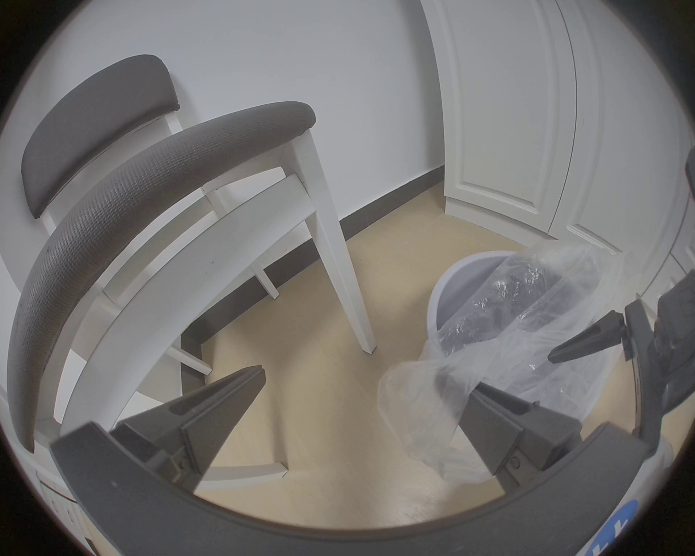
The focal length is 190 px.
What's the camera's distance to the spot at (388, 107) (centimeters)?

From the lens, the spot at (388, 107) is about 54.4 centimeters away.

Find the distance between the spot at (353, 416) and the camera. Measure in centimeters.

The spot at (353, 416) is at a depth of 31.9 centimeters.

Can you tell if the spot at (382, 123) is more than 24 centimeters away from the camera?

yes

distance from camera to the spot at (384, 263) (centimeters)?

The spot at (384, 263) appears at a camera distance of 59.8 centimeters.

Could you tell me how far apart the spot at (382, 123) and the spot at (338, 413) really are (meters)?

The distance separating the spot at (382, 123) and the spot at (338, 413) is roughly 0.901 meters.

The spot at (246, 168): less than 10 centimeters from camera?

no

